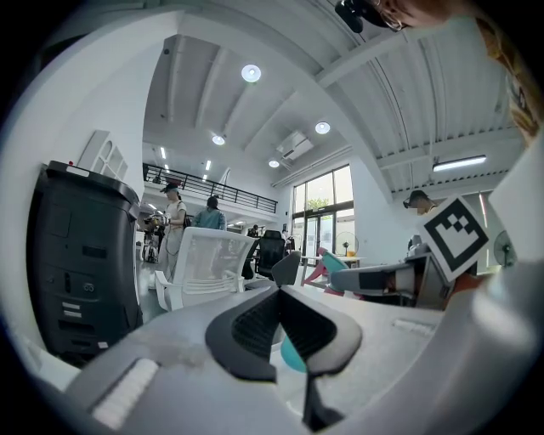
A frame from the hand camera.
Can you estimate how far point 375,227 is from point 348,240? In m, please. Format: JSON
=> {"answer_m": 0.59}
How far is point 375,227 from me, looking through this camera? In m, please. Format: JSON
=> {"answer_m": 1.98}
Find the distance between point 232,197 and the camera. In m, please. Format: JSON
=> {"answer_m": 3.50}
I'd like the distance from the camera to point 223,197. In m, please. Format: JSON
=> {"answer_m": 3.34}
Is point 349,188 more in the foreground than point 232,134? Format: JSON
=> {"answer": true}
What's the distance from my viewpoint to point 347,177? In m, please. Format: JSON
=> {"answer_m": 2.63}
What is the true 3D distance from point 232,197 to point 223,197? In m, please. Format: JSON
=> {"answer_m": 0.27}
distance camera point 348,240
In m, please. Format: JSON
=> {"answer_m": 2.40}
